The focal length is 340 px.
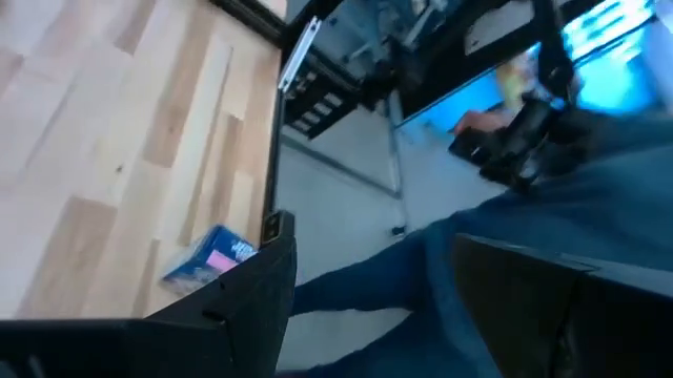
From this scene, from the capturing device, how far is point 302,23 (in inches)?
26.37

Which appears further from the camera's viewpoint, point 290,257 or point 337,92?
point 337,92

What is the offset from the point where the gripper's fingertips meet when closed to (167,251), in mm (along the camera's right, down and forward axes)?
(-217, 52, 297)

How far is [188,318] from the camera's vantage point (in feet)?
0.188

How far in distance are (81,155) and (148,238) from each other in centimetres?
11.8

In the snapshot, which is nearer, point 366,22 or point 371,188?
point 371,188

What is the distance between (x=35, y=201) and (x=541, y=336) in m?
0.434

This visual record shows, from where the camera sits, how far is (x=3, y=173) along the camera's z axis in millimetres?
324

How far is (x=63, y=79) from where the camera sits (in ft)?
1.293

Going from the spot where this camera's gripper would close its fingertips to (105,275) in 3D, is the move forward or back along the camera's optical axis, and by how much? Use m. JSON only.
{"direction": "forward", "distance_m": 0.243}

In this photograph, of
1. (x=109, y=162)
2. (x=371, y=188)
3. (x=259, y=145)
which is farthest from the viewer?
(x=371, y=188)

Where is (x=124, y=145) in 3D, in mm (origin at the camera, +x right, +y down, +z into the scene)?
(-265, -58, 416)

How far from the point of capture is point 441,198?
3.011 metres

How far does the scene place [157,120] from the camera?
18.07 inches

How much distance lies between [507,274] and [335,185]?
1.978 m

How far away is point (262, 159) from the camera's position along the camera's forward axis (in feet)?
1.868

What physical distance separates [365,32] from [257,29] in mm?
2181

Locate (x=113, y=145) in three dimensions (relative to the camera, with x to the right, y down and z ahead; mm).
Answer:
(-272, -56, 406)

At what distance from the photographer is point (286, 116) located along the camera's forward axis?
0.871 m

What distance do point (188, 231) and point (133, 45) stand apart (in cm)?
27.9

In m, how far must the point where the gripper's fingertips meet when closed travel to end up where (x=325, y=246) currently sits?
1.713

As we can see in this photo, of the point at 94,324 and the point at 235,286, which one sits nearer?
the point at 94,324

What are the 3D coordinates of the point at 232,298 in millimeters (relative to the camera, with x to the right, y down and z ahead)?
(-20, 20, 65)

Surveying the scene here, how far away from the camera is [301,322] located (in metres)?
1.382

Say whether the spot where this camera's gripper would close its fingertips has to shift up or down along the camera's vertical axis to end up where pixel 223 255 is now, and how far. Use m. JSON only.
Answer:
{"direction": "down", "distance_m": 0.041}

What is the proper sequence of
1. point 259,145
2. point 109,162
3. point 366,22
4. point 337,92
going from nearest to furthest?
point 109,162
point 259,145
point 337,92
point 366,22

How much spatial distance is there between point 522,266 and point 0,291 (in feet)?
1.336
